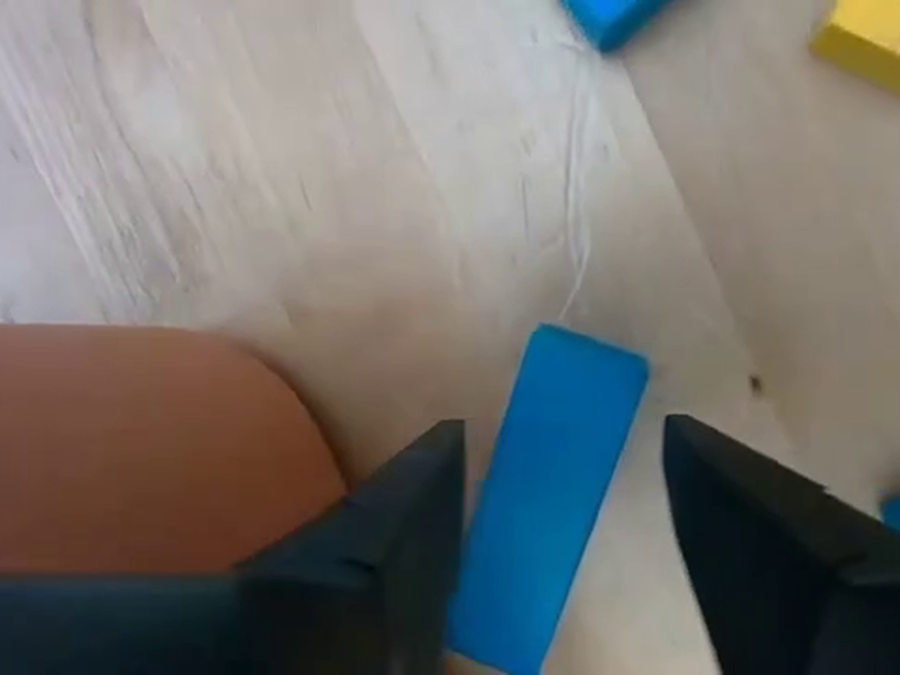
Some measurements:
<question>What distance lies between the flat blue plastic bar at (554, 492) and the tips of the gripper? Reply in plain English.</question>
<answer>The gap from the gripper tips to the flat blue plastic bar at (554, 492) is around 17 mm.</answer>
